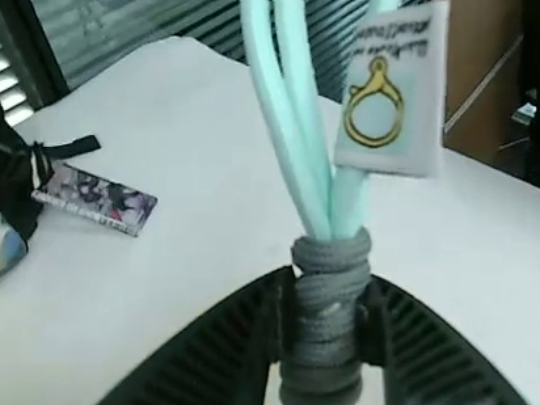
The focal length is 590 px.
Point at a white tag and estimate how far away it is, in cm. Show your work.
Pixel: (396, 75)
Opposite edges: (385, 172), (404, 7)
Apparent size = √((404 − 385)² + (172 − 7)²) = 166 px
Physical size ≈ 3.3 cm
Depth = focal length × physical size / apparent size = 590 × 3.3 / 166 = 11.7 cm
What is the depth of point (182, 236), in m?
0.537
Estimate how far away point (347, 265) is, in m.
0.130
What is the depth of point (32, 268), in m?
0.519
